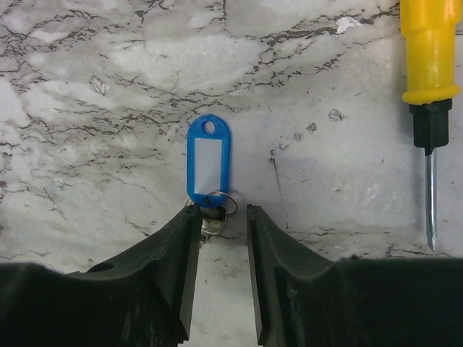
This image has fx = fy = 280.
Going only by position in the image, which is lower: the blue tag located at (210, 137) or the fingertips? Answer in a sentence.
In the image, the fingertips appear lower than the blue tag located at (210, 137).
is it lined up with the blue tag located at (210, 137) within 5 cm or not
Yes.
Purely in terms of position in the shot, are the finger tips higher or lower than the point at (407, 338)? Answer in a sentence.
In the shot, the finger tips appear higher than the point at (407, 338).
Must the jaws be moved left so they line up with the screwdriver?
No.
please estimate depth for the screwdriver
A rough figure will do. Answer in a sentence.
I'd estimate 10 cm.
